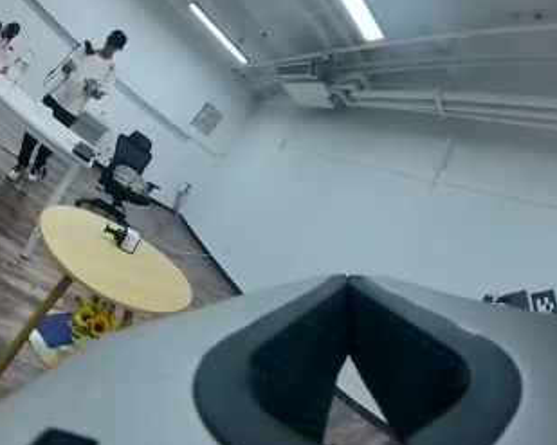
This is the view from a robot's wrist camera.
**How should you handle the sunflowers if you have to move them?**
I should hold them gently from below and avoid squeezing the petals.

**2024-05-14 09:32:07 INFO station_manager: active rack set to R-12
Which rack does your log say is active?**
The log says the active rack is R-12.

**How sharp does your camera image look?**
Rather soft and slightly blurry.

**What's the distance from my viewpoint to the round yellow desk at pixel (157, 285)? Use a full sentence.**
The distance between the lens and the round yellow desk at pixel (157, 285) is 1.09 metres.

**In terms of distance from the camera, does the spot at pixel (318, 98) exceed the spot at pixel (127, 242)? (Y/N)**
Y

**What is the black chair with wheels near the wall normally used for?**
It is normally used for sitting on, usually while working at a desk.

